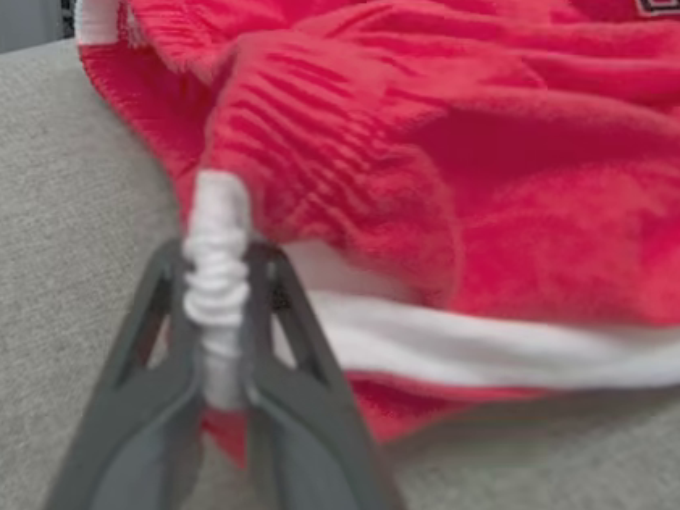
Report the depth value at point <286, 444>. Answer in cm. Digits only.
7.5

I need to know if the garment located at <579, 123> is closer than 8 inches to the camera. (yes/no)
Yes.

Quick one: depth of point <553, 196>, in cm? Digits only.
14.9

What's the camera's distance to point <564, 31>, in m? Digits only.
0.208

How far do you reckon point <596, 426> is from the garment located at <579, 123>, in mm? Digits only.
62

